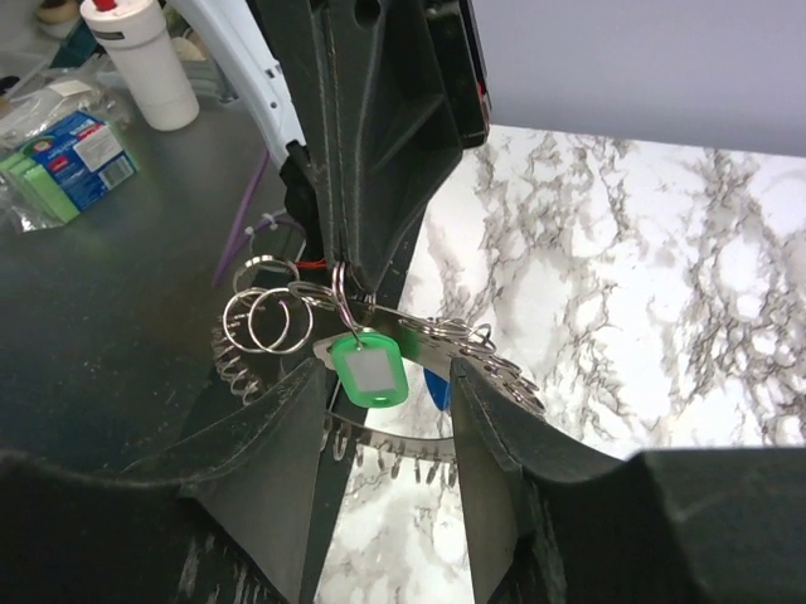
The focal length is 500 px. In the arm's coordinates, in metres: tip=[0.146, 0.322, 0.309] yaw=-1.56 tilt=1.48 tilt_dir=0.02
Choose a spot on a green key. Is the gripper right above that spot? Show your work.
Green key: at (370, 370)
Where the gripper would land: (387, 384)
Error right in the picture: about -0.005 m
Error up in the picture: about 0.003 m
Picture right, in the arm's axes = (cos(yaw), sin(yaw)) = (cos(-1.56), sin(-1.56)) = (0.011, -1.000)
Picture up, in the arm's axes = (-sin(yaw), cos(yaw)) = (1.000, 0.011)
Move = error right * picture right + error up * picture up = -0.005 * (0.011, -1.000) + 0.003 * (1.000, 0.011) = (0.003, 0.005) m
Goal = tip + move = (0.146, 0.322) + (0.003, 0.005) = (0.149, 0.327) m
Distance to move = sqrt(0.003^2 + 0.005^2) = 0.006 m
Lined up (within 0.02 m)? 0.006 < 0.02, so yes
